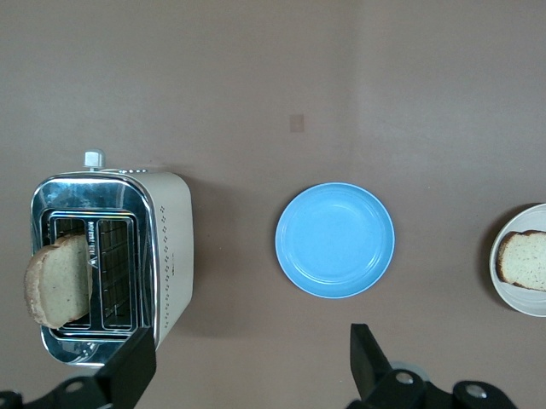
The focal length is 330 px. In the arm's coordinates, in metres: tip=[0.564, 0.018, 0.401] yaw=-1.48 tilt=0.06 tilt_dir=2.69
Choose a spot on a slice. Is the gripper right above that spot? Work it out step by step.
Slice: at (57, 277)
Spot straight below the gripper: (277, 210)
Gap right in the image ≈ -0.249 m
Gap up in the image ≈ -0.045 m
Image right, in the arm's axes = (cos(yaw), sin(yaw)) = (cos(-1.48), sin(-1.48)) = (0.091, -0.996)
Image up, in the arm's axes = (-sin(yaw), cos(yaw)) = (0.996, 0.091)
Move = gap right × image right + gap up × image up = -0.249 × (0.091, -0.996) + (-0.045) × (0.996, 0.091) = (-0.067, 0.244) m
Goal = tip + move = (0.564, 0.018) + (-0.067, 0.244) = (0.497, 0.262) m
Distance to move = √((-0.067)² + 0.244²) = 0.253 m
Lined up (within 0.02 m)? 0.253 ≥ 0.02, so no
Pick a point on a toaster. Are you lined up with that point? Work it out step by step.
Toaster: at (131, 213)
Spot straight below the gripper: (277, 210)
Gap right in the image ≈ -0.167 m
Gap up in the image ≈ 0.026 m
Image right, in the arm's axes = (cos(yaw), sin(yaw)) = (cos(-1.48), sin(-1.48)) = (0.091, -0.996)
Image up, in the arm's axes = (-sin(yaw), cos(yaw)) = (0.996, 0.091)
Move = gap right × image right + gap up × image up = -0.167 × (0.091, -0.996) + 0.026 × (0.996, 0.091) = (0.011, 0.169) m
Goal = tip + move = (0.564, 0.018) + (0.011, 0.169) = (0.575, 0.187) m
Distance to move = √(0.011² + 0.169²) = 0.169 m
Lined up (within 0.02 m)? 0.169 ≥ 0.02, so no
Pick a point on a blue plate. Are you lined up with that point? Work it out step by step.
Blue plate: at (334, 238)
Spot straight below the gripper: (277, 210)
Gap right in the image ≈ 0.096 m
Gap up in the image ≈ -0.047 m
Image right, in the arm's axes = (cos(yaw), sin(yaw)) = (cos(-1.48), sin(-1.48)) = (0.091, -0.996)
Image up, in the arm's axes = (-sin(yaw), cos(yaw)) = (0.996, 0.091)
Move = gap right × image right + gap up × image up = 0.096 × (0.091, -0.996) + (-0.047) × (0.996, 0.091) = (-0.038, -0.100) m
Goal = tip + move = (0.564, 0.018) + (-0.038, -0.100) = (0.526, -0.082) m
Distance to move = √((-0.038)² + (-0.100)²) = 0.107 m
Lined up (within 0.02 m)? 0.107 ≥ 0.02, so no
